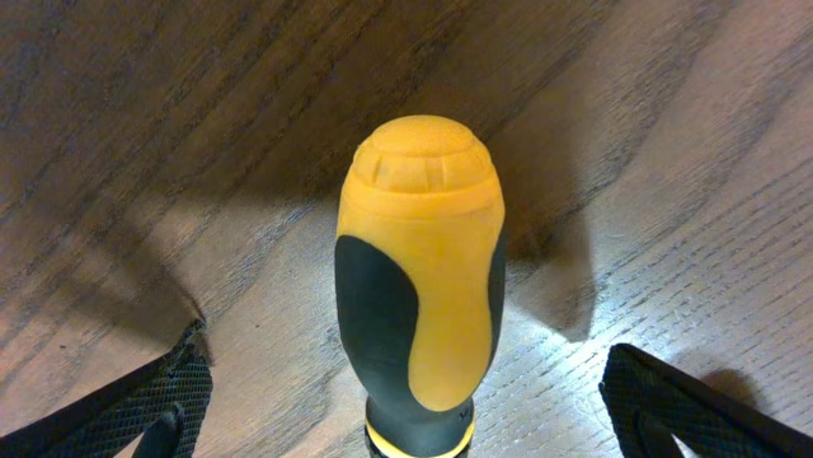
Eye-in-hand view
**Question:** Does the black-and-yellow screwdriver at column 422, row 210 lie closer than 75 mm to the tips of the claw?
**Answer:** Yes

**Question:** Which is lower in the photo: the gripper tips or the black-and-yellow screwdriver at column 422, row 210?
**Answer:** The gripper tips

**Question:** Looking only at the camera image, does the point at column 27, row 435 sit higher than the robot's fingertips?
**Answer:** No

